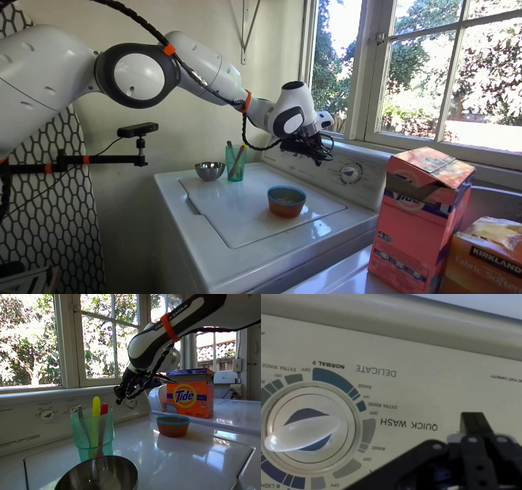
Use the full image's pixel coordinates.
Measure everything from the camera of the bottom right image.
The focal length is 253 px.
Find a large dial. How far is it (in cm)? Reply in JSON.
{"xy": [309, 428], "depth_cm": 16.5}
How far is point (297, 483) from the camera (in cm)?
19.4
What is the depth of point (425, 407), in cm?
21.1
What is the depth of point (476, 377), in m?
0.22
